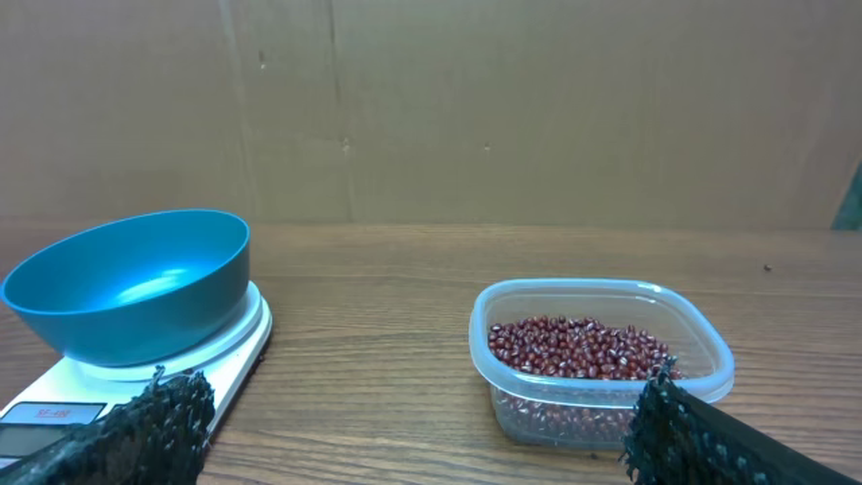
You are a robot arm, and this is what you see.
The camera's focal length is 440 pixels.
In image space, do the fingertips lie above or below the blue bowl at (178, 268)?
Below
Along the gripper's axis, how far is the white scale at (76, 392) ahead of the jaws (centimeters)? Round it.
17 centimeters
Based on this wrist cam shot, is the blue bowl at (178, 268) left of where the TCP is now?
Yes
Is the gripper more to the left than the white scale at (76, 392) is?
No
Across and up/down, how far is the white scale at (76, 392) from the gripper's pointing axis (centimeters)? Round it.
Left: 26 centimeters / down: 16 centimeters
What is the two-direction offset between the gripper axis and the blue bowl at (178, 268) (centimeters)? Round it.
Left: 24 centimeters / down: 13 centimeters
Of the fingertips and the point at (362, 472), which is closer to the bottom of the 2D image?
The point at (362, 472)
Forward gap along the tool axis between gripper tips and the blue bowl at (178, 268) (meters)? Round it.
0.30 meters
